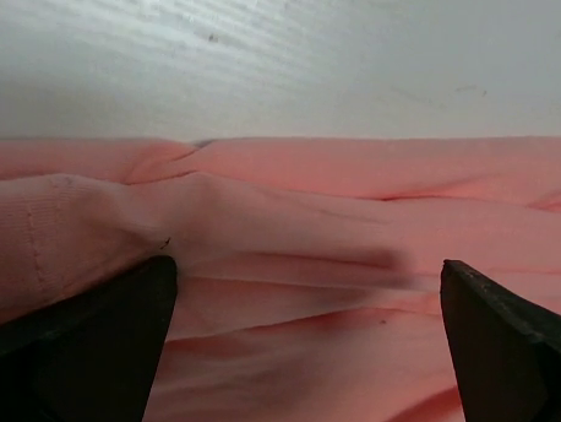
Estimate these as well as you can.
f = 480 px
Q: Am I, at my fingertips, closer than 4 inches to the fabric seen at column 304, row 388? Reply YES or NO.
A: YES
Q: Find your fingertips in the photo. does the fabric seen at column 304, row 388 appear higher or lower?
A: lower
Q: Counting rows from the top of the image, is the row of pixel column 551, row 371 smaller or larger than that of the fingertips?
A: larger
